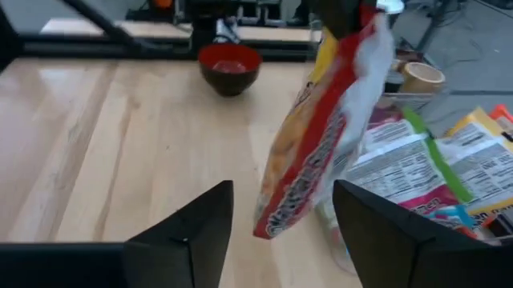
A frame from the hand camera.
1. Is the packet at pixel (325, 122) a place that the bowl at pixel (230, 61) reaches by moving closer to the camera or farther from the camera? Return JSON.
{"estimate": "closer"}
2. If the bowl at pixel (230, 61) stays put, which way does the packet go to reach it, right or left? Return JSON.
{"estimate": "left"}
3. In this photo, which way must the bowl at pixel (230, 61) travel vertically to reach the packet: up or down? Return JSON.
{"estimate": "down"}
